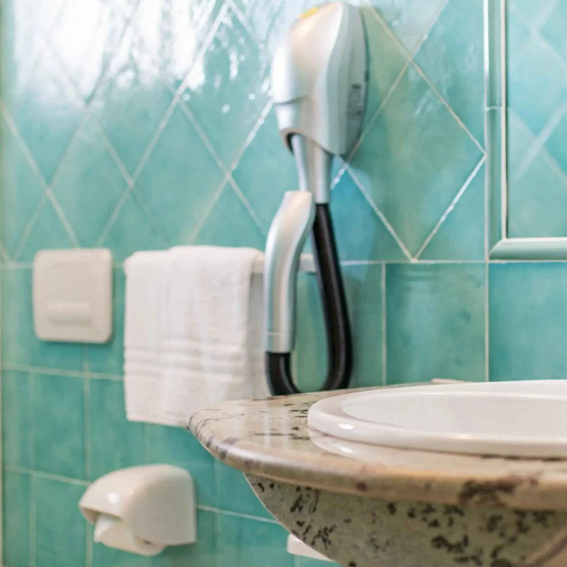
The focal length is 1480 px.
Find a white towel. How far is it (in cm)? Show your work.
Location: (192, 332)
Edges: (171, 423), (210, 247)
Size in the image = √((210 − 171)² + (423 − 247)²) = 180 px
True size ≈ 26.7 cm
Distance = focal length × true size ÷ size in the image = 1480 × 26.7 ÷ 180 = 219.5 cm
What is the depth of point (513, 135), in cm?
195.8
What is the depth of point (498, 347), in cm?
197.3
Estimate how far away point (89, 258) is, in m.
2.484
